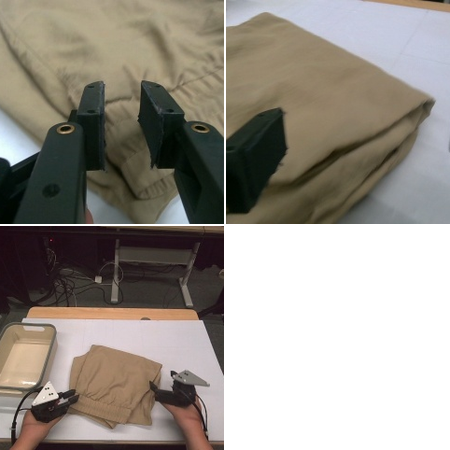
Input: Estimate how far from the lens the spot at <390, 49> is. Measure in millimeters.
Output: 254 mm
Input: Depth-wise, the spot at <449, 101> or the spot at <350, 208>: which comes first?
Output: the spot at <350, 208>
Input: How far apart, point to point, are the spot at <236, 76> and the spot at <449, 101> (millimeters)?
Output: 215 mm
Input: How far is the spot at <390, 49> located from the spot at <445, 189> (millimeters)?
Output: 180 mm
